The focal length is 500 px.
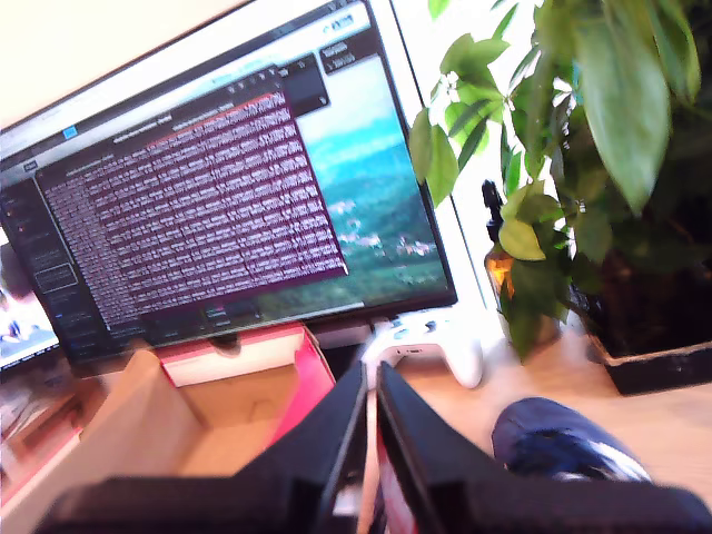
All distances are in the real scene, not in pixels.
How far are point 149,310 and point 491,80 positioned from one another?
0.47 metres

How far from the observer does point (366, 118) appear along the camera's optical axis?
1.515ft

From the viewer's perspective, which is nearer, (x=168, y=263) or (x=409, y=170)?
(x=409, y=170)

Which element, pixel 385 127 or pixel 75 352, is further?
pixel 75 352

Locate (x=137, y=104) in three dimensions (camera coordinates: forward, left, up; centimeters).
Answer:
(52.8, 23.4, 17.0)

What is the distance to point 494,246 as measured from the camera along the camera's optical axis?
1.832 ft

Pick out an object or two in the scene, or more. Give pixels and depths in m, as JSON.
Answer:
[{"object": "white game controller", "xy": [428, 339], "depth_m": 0.584}]

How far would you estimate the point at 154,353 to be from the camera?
24.92 inches

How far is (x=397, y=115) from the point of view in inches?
17.87

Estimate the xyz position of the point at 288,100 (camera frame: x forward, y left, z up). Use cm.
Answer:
(47.9, 7.0, 15.7)

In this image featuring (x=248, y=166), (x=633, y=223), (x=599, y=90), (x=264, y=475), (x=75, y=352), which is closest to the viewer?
(x=264, y=475)

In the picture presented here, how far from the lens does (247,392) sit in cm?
59.6

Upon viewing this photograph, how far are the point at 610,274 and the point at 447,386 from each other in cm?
20.6

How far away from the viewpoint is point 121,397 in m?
0.56

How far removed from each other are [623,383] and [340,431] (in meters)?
0.44

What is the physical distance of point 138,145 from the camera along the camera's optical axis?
1.787ft

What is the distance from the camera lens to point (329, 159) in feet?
1.59

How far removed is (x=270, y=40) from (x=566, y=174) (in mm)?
287
